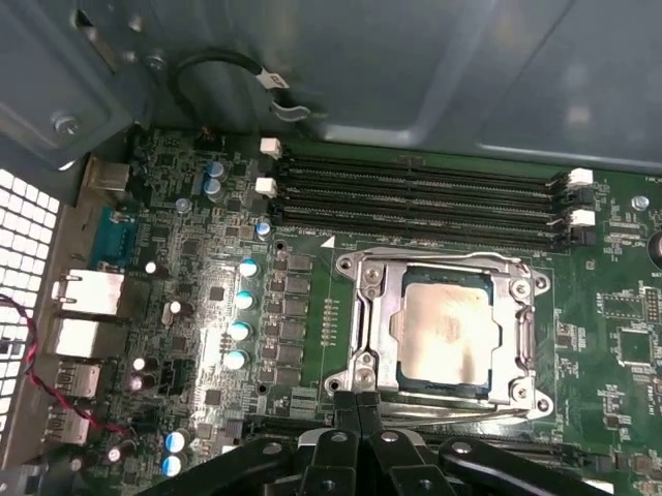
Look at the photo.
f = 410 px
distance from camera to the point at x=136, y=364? 0.173 m
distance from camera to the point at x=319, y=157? 0.203 m
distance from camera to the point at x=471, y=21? 0.130 m
